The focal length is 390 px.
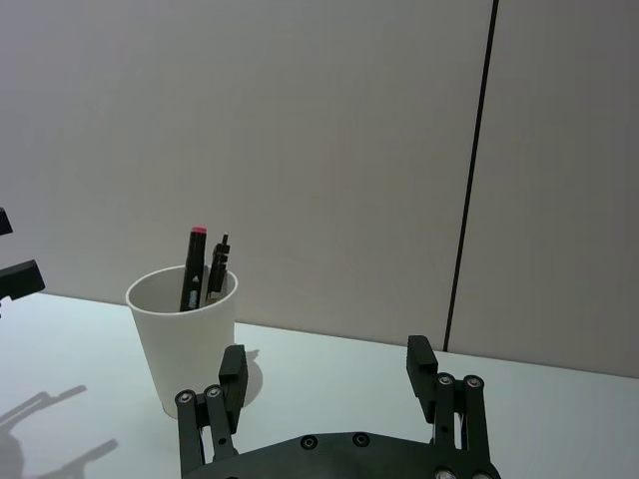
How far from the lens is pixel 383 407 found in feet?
1.18

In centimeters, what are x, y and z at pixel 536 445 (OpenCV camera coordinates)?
(18.2, 17.1, 32.3)

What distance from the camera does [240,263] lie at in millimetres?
461

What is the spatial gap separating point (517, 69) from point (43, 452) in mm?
498

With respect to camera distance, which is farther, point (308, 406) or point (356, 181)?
point (356, 181)

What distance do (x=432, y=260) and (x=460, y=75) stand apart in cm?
17.7

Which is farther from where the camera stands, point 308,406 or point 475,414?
point 308,406

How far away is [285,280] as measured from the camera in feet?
1.49

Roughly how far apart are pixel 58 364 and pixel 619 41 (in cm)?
58.9

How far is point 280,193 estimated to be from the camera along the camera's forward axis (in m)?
0.42

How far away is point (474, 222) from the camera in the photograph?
38.0 centimetres

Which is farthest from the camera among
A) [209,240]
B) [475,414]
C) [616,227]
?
[209,240]

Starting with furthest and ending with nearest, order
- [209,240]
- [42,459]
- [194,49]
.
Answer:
1. [209,240]
2. [194,49]
3. [42,459]

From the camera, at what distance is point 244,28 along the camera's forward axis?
36.5 centimetres

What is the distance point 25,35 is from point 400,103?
403mm

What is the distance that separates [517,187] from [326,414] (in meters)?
0.27

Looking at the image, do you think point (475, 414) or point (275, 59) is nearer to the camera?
point (475, 414)

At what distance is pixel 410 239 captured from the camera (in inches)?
15.83

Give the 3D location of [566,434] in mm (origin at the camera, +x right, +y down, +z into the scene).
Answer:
(214, 167, 334)

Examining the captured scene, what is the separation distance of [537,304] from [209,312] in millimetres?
319

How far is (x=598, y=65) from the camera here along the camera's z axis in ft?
1.01

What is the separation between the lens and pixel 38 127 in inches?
17.88

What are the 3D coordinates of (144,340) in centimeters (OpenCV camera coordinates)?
(-13.6, 7.9, 30.7)
